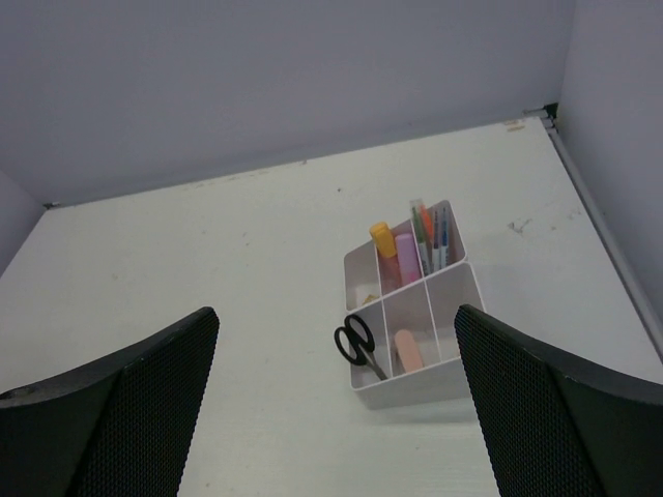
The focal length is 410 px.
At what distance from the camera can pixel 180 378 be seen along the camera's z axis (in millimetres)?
113

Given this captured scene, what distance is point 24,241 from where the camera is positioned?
94.1 cm

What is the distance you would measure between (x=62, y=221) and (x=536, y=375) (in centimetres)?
106.9

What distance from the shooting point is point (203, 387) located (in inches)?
5.25

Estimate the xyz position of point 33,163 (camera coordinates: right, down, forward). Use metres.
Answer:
(-0.680, -0.204, 0.894)

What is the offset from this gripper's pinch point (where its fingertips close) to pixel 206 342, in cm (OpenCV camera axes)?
(-4.3, 1.1, -1.3)

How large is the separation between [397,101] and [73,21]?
1.834ft

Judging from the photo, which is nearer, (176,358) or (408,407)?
(176,358)

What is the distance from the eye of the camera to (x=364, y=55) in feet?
2.262

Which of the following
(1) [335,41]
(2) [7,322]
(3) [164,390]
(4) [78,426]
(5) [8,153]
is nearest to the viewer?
(4) [78,426]

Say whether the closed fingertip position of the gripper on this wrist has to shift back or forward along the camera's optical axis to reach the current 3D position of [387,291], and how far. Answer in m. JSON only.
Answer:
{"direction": "forward", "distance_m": 0.355}

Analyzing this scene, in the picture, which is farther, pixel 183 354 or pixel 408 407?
pixel 408 407

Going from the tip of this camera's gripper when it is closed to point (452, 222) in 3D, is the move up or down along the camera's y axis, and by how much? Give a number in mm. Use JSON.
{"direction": "up", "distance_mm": 56}

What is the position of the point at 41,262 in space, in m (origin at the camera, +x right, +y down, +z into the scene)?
(-0.617, 0.016, 0.835)

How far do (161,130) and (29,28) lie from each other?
0.247 metres

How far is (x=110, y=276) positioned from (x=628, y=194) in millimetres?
851

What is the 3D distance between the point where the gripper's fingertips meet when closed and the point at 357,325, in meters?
0.349

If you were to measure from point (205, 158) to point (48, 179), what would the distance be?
39.2 cm

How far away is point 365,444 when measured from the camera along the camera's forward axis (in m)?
0.457

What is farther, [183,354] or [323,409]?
[323,409]

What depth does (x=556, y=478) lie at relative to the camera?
80 mm

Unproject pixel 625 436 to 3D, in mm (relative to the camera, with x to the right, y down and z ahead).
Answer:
(43, 28, 61)

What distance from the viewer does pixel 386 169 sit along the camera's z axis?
741 mm

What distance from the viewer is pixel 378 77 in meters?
0.719

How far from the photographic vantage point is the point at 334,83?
72.9cm

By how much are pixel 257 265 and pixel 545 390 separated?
61.6 cm

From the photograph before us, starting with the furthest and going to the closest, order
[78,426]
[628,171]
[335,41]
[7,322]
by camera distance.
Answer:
1. [7,322]
2. [335,41]
3. [628,171]
4. [78,426]
